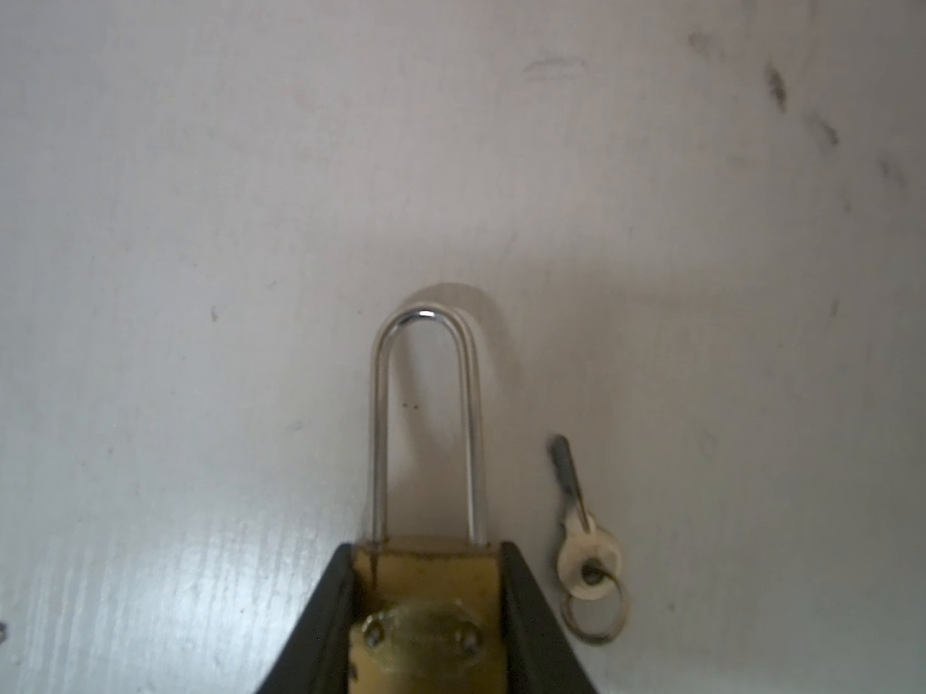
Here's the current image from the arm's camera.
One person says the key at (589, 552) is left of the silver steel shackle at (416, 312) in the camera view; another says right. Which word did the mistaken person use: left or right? Left
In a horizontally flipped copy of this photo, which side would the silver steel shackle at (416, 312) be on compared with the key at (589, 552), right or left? Right
